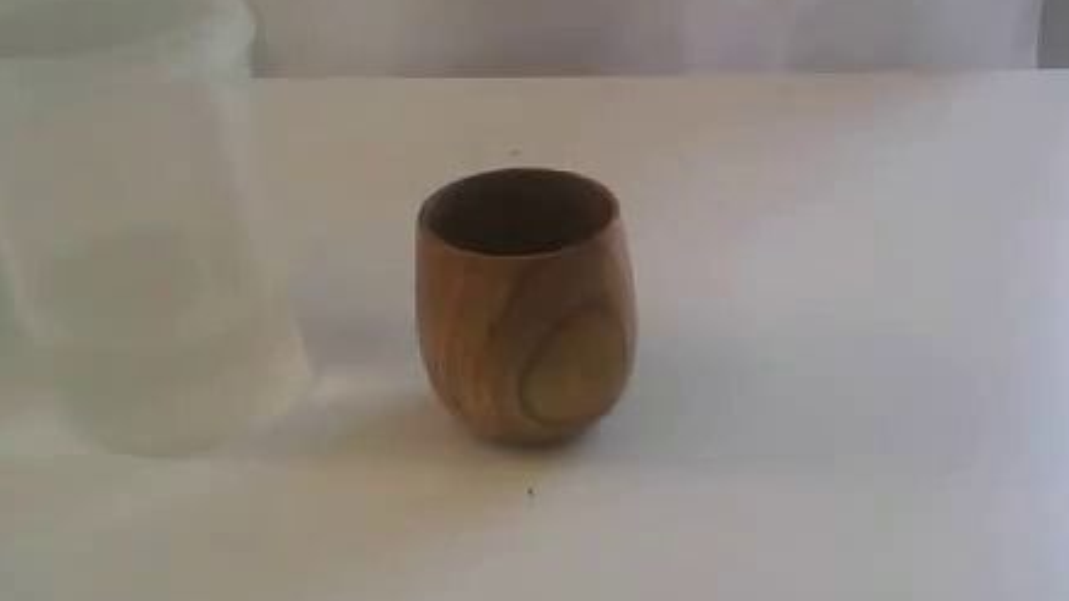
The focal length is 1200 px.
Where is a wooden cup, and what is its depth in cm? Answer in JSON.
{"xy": [523, 304], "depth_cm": 41.2}
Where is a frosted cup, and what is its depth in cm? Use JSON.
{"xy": [113, 201], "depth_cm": 39.6}
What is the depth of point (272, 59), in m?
0.79
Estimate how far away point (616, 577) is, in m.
0.40
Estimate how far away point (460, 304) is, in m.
0.42
